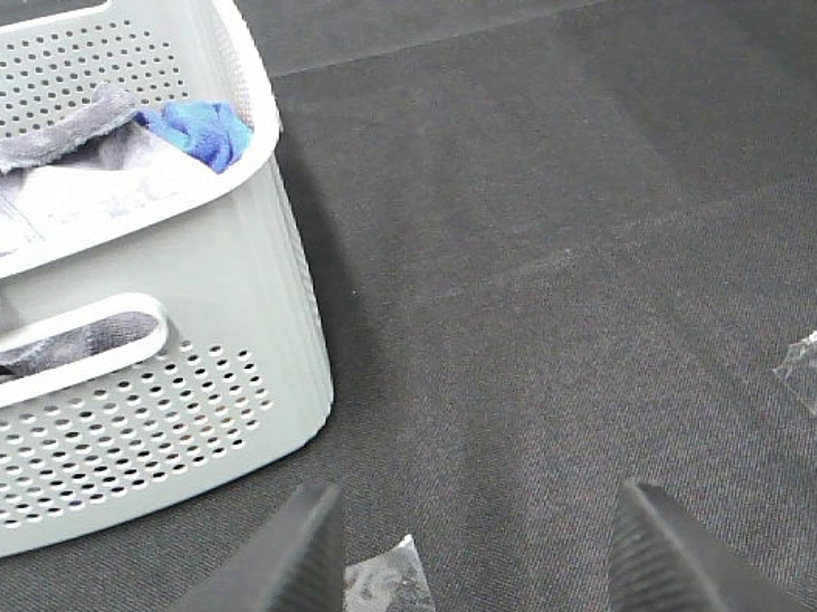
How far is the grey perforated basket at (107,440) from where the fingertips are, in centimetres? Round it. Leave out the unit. 30
